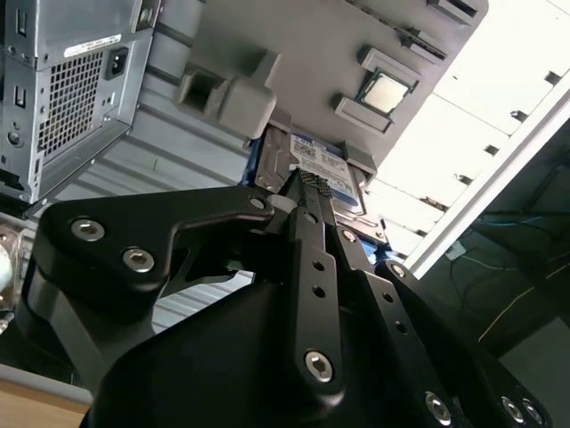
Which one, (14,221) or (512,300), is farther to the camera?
(512,300)

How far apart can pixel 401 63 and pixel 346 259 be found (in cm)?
26.4

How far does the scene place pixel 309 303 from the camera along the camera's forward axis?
78 millimetres

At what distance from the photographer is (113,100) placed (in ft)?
1.072

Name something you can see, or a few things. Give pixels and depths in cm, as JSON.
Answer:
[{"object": "disk", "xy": [331, 168], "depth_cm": 30.3}]

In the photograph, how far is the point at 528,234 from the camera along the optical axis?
136.5cm

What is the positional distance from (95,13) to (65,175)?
117mm

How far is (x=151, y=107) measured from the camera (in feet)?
1.175

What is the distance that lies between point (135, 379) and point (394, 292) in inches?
2.76

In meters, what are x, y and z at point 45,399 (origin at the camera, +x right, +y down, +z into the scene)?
(-1.223, 0.965, 1.799)

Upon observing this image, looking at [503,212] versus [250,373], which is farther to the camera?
[503,212]

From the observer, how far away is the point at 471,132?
35.9 cm

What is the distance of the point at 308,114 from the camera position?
0.347 m

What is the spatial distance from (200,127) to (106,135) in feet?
0.297

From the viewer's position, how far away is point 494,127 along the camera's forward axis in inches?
13.97

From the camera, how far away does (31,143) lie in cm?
19.7

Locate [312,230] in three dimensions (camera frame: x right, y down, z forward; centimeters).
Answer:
(0.9, 0.6, 11.6)

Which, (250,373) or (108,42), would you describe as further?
(108,42)
